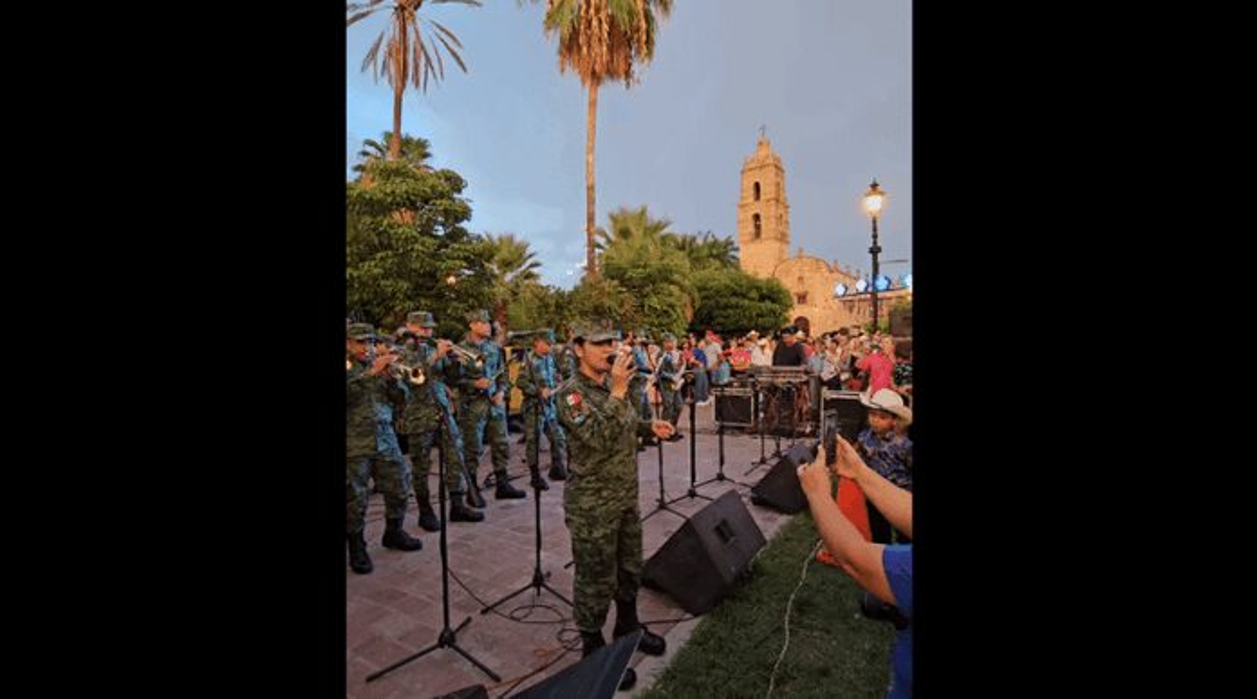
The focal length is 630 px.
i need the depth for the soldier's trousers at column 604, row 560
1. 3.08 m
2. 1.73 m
1. 3.08 m
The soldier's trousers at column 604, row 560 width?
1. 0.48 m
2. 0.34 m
2. 0.34 m
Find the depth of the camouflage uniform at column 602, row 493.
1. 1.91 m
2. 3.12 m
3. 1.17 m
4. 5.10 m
2. 3.12 m
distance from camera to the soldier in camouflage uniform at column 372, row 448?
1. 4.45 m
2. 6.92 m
1. 4.45 m
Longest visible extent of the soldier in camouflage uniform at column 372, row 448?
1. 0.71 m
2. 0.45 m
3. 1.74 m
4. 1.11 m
3. 1.74 m
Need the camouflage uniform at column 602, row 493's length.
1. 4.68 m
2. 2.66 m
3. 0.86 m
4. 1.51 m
4. 1.51 m
